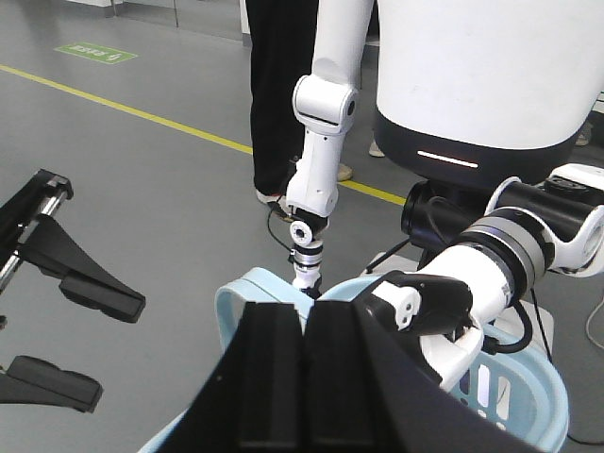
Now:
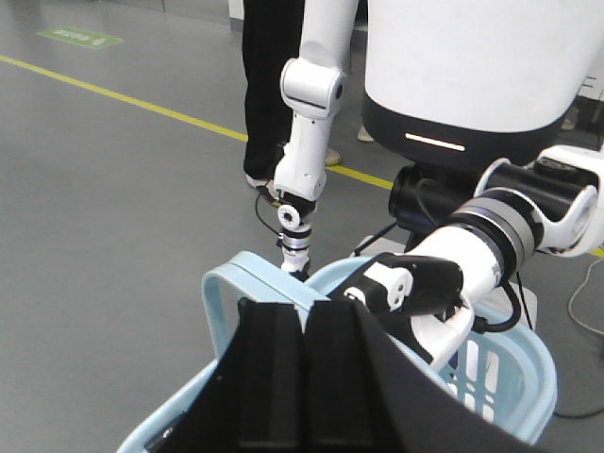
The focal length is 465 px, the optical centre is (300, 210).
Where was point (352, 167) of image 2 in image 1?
[364, 182]
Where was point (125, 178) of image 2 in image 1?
[138, 192]
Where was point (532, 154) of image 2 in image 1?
[544, 172]
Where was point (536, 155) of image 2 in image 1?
[548, 173]
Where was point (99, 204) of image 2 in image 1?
[112, 217]
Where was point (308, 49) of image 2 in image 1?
[320, 66]
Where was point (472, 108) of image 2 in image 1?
[485, 125]
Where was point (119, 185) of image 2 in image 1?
[132, 199]
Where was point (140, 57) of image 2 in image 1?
[155, 73]
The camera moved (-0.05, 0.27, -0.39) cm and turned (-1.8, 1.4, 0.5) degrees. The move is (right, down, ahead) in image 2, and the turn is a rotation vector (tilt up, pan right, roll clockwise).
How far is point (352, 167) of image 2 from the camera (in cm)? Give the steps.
Match in image 1: (364, 182)
Lens distortion: small
Without the rotation = (364, 182) rotated by (1.8, -1.4, -0.5) degrees = (352, 167)
Disparity in x = 352 - 352 = 0 px, too small to triangulate
Depth ≈ 205.7 cm
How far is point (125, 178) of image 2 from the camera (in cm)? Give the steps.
Match in image 1: (138, 192)
Lens distortion: small
Without the rotation = (138, 192) rotated by (1.8, -1.4, -0.5) degrees = (125, 179)
Disparity in y = 179 - 178 = 1 px, too small to triangulate
Depth ≈ 196.4 cm
